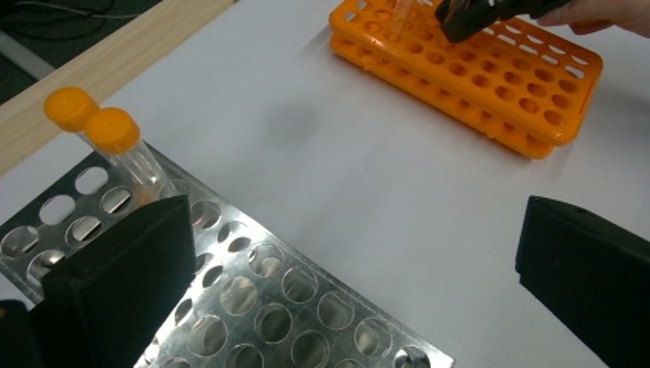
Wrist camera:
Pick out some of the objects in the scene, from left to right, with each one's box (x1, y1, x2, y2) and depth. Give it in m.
1. metal test tube rack: [0, 152, 454, 368], 0.174 m
2. orange-capped test tube: [44, 86, 100, 150], 0.160 m
3. orange-capped test tube: [84, 107, 169, 198], 0.155 m
4. orange plastic tube rack: [330, 0, 602, 158], 0.290 m

